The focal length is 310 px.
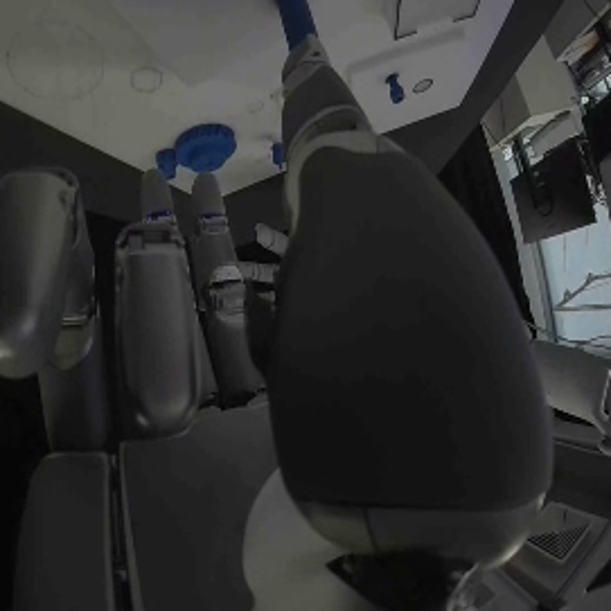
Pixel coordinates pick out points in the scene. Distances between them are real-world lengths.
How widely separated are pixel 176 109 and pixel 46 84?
102 mm

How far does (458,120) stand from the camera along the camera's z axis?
404 millimetres

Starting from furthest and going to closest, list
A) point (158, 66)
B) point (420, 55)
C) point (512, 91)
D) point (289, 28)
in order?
1. point (512, 91)
2. point (420, 55)
3. point (158, 66)
4. point (289, 28)

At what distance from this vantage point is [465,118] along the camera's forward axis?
0.405 meters

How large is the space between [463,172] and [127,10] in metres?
1.473

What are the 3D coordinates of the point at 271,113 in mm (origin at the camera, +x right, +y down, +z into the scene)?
(-30, -141, 254)

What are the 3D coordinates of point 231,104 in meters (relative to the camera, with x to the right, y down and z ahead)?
(-0.060, -0.131, 0.219)

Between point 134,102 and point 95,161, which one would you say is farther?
point 95,161

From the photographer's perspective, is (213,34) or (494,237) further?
(494,237)

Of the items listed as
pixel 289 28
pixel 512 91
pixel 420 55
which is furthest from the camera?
pixel 512 91

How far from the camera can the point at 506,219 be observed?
1.274m

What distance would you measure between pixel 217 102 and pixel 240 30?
78mm

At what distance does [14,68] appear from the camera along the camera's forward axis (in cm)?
9.8

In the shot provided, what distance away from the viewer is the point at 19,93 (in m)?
0.115

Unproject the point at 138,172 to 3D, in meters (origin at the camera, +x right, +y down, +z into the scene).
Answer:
(-0.176, -0.107, 0.273)

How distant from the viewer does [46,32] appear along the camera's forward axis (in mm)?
92

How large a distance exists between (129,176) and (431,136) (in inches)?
17.49

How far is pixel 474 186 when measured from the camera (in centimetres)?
126.3

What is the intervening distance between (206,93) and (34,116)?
132 millimetres

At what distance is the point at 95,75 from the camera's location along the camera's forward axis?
0.447ft

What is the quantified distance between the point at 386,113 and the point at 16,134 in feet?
1.198

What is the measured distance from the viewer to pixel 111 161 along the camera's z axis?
23.4 cm
